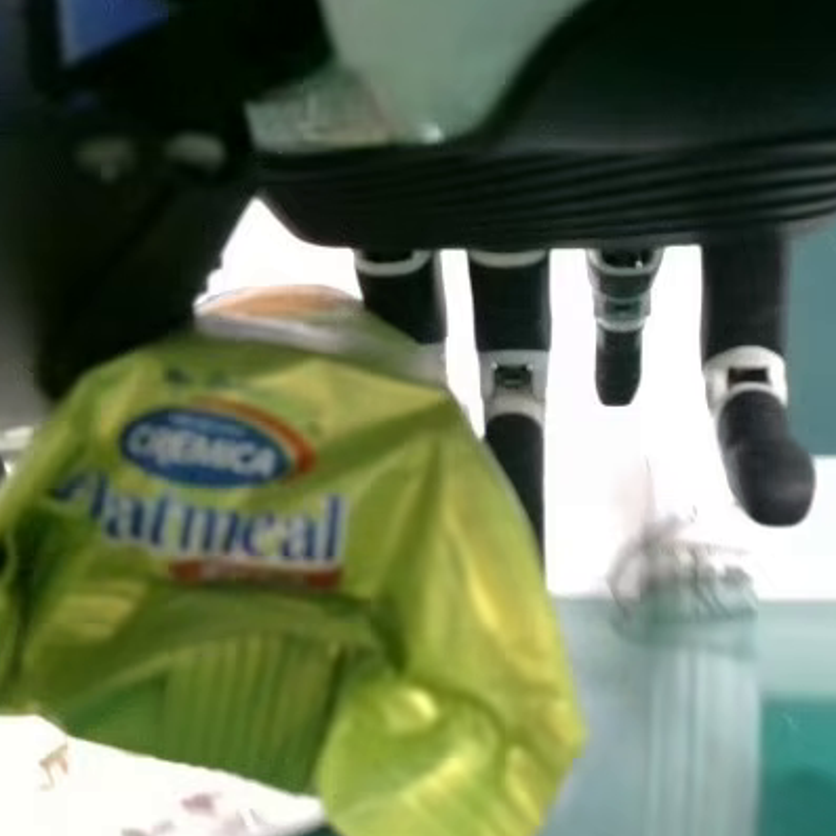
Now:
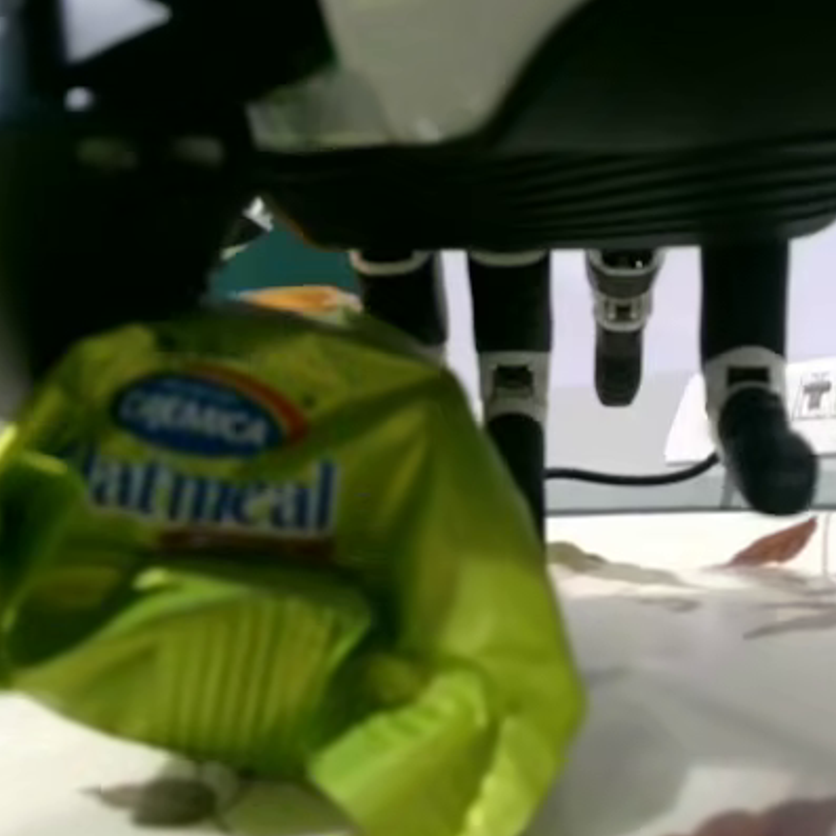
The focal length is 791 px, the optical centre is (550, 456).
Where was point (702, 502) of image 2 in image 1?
hidden
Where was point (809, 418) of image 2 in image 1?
hidden
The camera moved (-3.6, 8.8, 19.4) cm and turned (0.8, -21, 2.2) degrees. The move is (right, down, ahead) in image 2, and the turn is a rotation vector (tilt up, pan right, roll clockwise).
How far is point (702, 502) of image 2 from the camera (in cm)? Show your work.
In image 1: hidden, so can't triangulate
Depth: about 47.3 cm
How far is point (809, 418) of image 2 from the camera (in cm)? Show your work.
In image 1: hidden, so can't triangulate
Depth: about 45.7 cm
